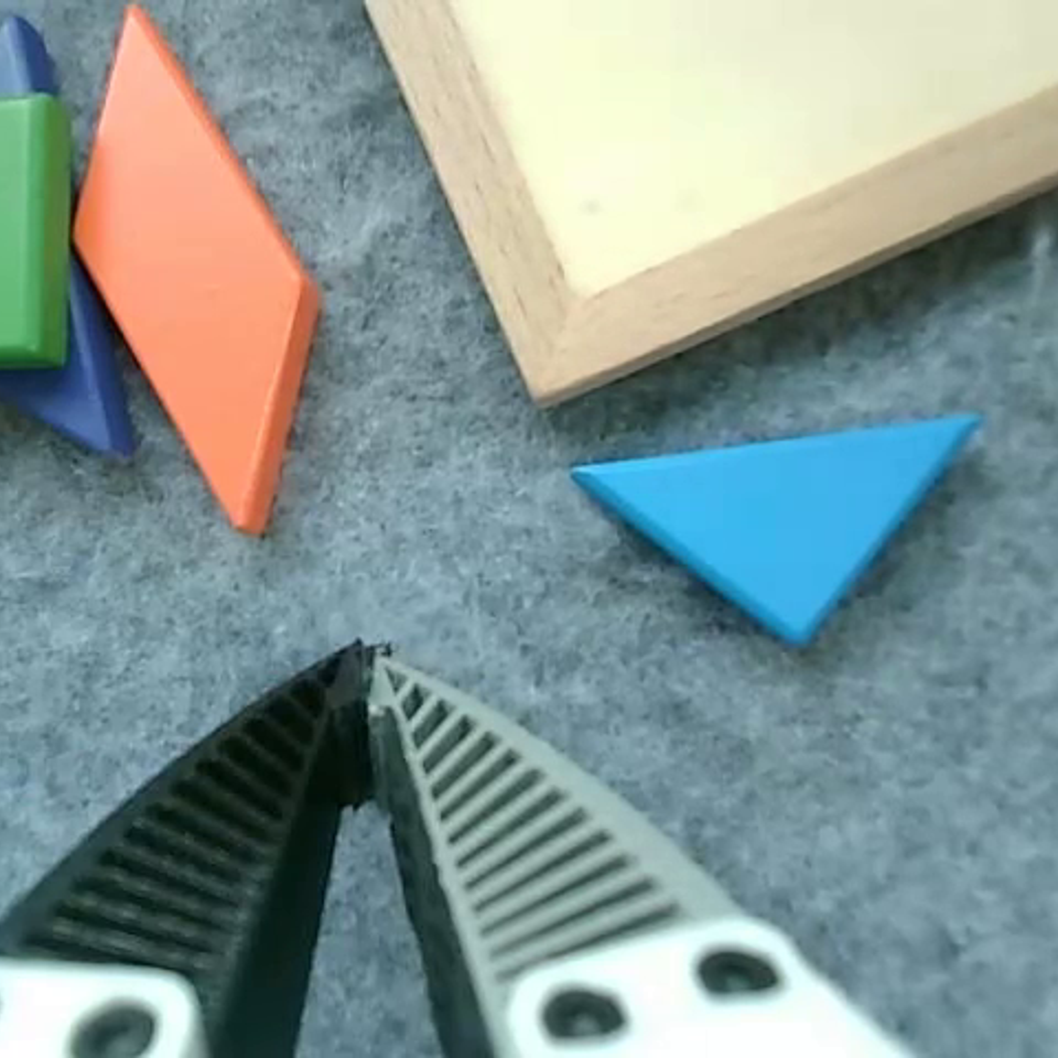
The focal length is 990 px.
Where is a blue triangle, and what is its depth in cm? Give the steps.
Location: (787, 514)
Opposite edges: (775, 441), (801, 642)
Size in the image = sqrt((801 - 775)^2 + (642 - 441)^2) = 203 px
Actual size ≈ 2.3 cm
Depth = focal length * actual size / size in the image = 990 * 2.3 / 203 = 11.2 cm
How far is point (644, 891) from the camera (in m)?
0.08
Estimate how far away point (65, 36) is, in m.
0.14
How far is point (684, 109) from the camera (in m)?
0.12
